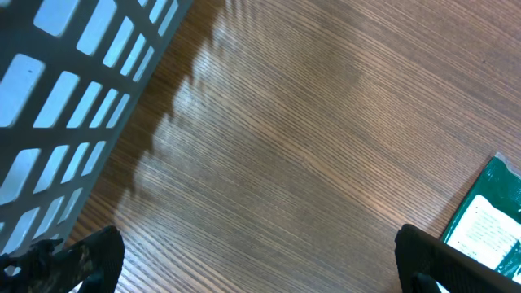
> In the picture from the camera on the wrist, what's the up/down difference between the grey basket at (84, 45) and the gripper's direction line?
Up 0.06 metres
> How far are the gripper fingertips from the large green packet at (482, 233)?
Around 0.26 metres
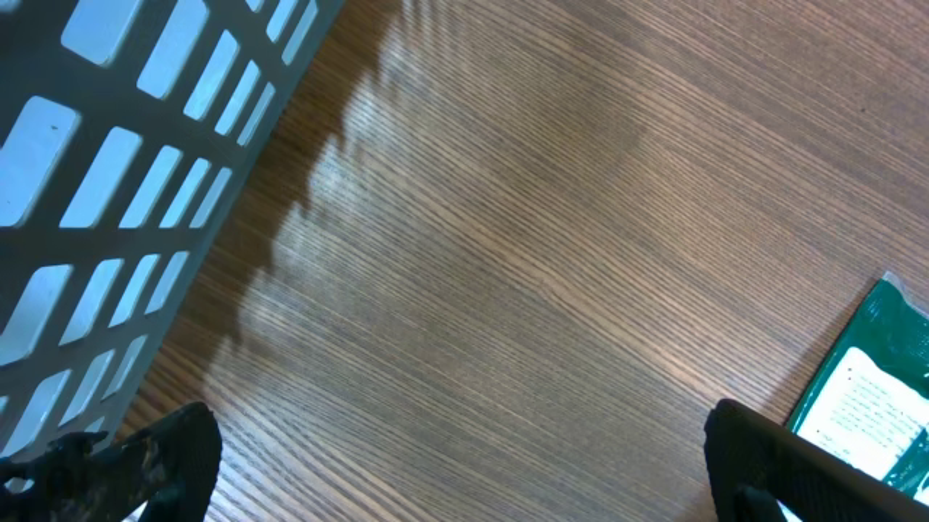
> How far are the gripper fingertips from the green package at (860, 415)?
Around 0.27 metres
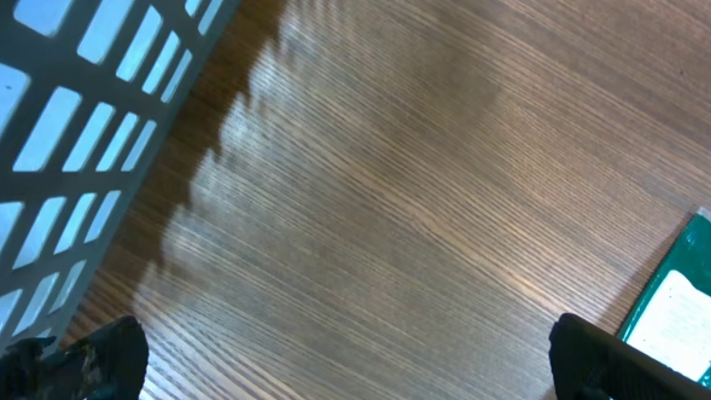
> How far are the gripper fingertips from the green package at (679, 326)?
Around 0.25 metres
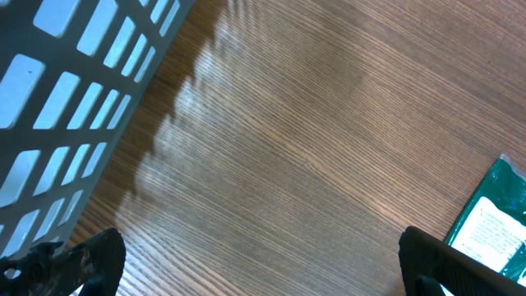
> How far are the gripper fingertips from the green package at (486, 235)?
Around 0.25 metres
